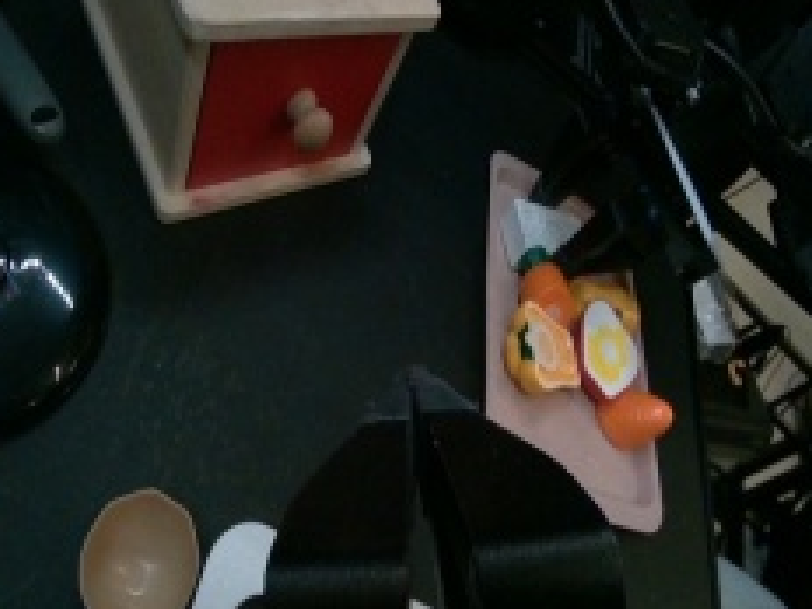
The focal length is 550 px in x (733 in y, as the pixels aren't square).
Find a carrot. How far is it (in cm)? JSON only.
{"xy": [631, 421], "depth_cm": 37.6}
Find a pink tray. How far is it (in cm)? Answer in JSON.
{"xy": [558, 425], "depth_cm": 36.6}
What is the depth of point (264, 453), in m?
0.27
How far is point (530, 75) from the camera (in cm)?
52.4
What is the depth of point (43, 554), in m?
0.21
